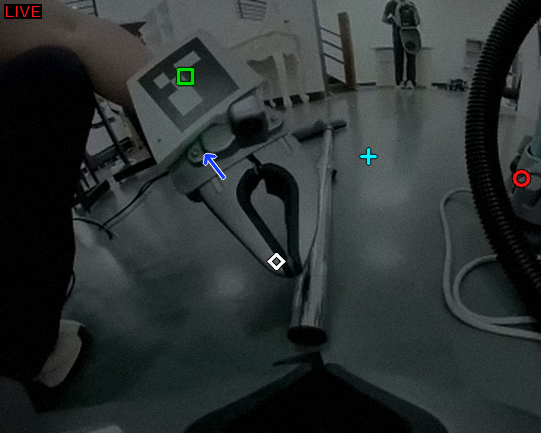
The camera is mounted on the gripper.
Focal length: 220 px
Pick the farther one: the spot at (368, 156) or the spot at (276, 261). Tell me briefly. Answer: The spot at (368, 156) is further away.
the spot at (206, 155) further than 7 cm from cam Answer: yes
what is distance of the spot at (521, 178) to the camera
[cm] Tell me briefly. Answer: Roughly 15.6 cm.
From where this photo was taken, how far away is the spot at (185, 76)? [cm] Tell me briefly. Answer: Depth: 14.3 cm.
